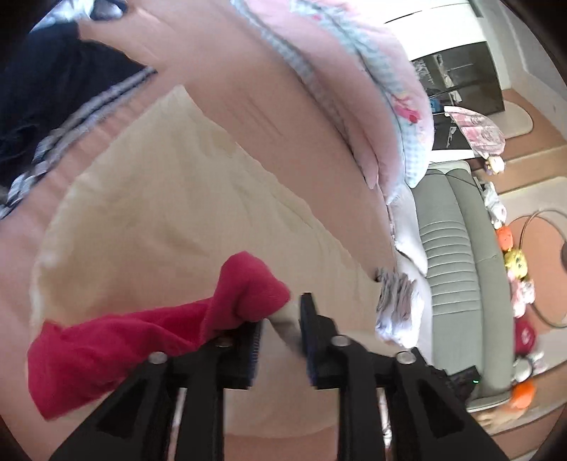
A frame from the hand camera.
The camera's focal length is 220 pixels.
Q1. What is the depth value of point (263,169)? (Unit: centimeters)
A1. 30.2 cm

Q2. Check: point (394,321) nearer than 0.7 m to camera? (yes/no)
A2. Yes

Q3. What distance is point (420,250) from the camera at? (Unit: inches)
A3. 36.4 in

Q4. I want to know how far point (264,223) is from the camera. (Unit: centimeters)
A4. 27.5 cm

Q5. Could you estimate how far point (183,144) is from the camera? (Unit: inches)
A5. 8.2 in

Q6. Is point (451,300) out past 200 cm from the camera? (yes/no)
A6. No

